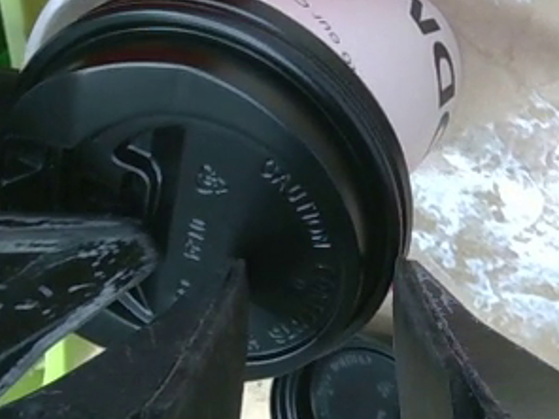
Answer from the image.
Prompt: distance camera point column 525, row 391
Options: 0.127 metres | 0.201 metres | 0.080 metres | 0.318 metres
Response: 0.080 metres

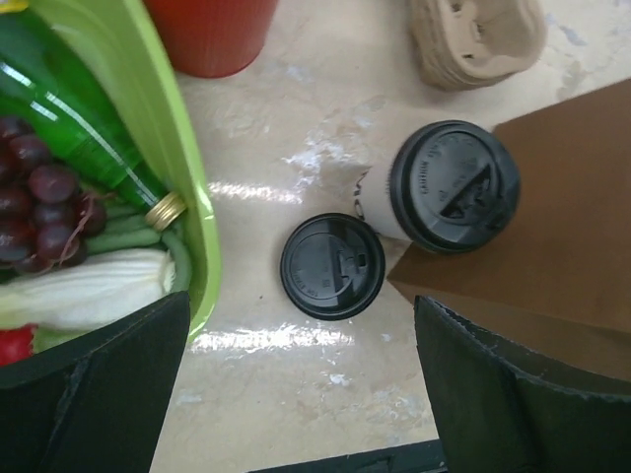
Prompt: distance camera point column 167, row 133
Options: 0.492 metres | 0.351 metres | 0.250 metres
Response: 0.250 metres

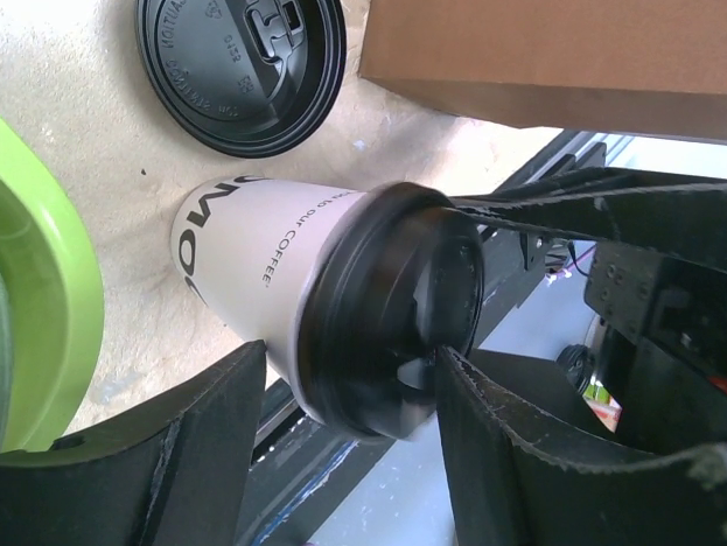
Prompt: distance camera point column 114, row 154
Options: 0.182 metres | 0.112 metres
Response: 0.182 metres

